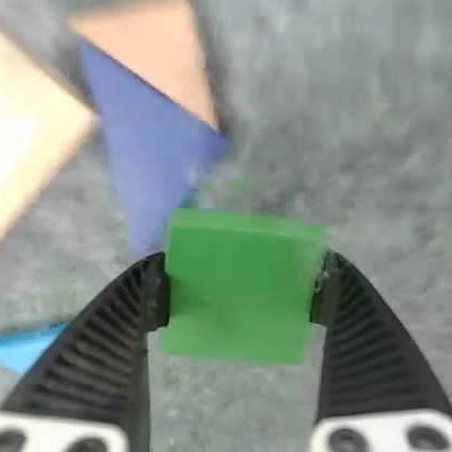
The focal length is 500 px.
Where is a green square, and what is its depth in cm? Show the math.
Pixel: (239, 284)
Opposite edges: (170, 280), (313, 295)
Size in pixels = √((313 - 170)² + (295 - 280)²) = 144 px
Physical size ≈ 3.6 cm
Depth = focal length × physical size / size in pixels = 500 × 3.6 / 144 = 12.5 cm
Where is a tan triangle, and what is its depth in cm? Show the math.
Pixel: (154, 43)
Opposite edges: (140, 77), (191, 5)
Size in pixels = √((191 - 140)² + (77 - 5)²) = 88 px
Physical size ≈ 2.6 cm
Depth = focal length × physical size / size in pixels = 500 × 2.6 / 88 = 14.8 cm
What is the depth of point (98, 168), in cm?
16.0
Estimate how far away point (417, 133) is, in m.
0.158
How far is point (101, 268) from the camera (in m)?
0.172
